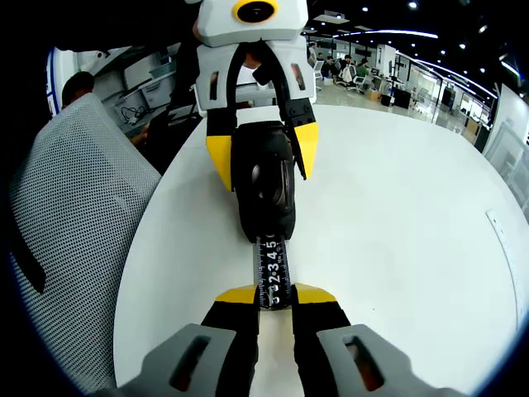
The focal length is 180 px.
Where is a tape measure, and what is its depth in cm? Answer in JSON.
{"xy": [273, 265], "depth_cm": 12.1}
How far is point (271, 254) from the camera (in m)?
0.128
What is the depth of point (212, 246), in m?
0.153
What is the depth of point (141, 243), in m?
0.156
